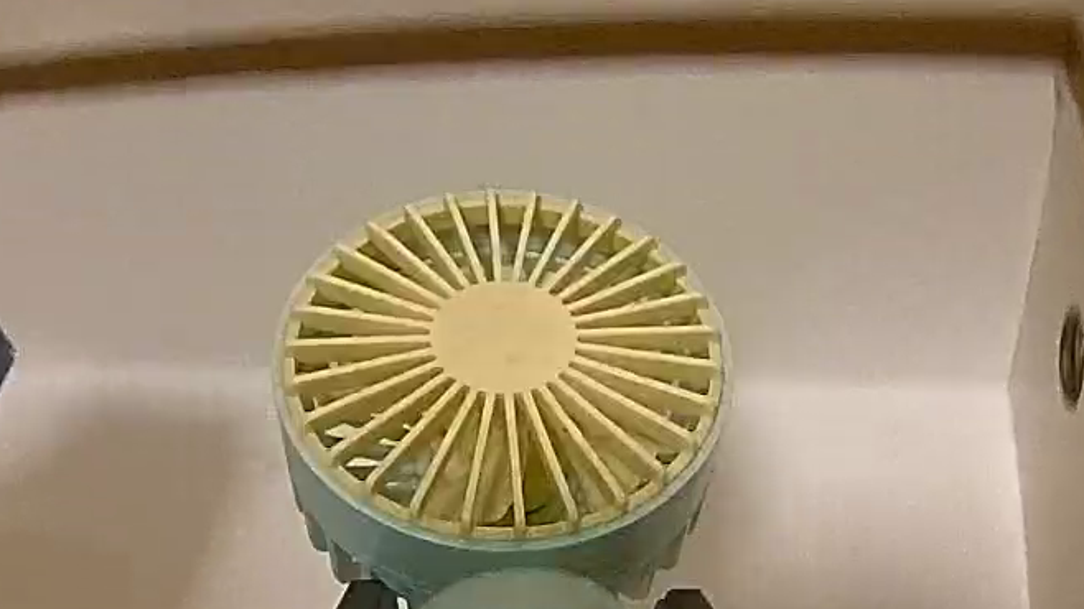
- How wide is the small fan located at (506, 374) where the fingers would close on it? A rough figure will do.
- 6 centimeters
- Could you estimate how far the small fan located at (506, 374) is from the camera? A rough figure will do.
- 15 centimeters
